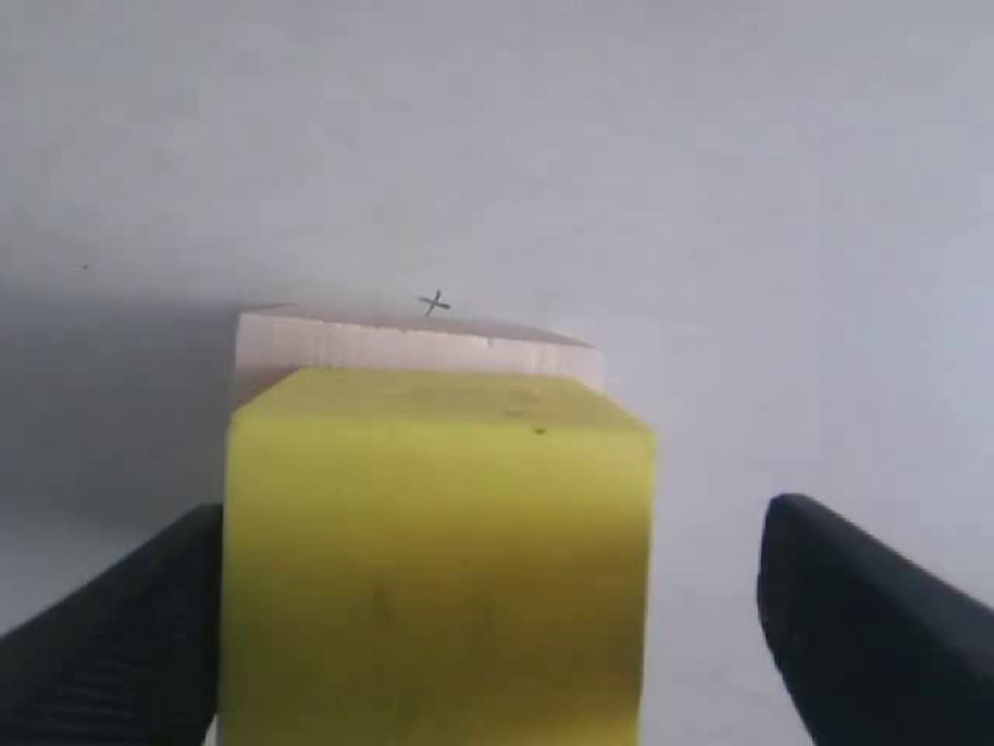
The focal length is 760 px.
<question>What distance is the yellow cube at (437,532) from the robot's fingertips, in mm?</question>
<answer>20 mm</answer>
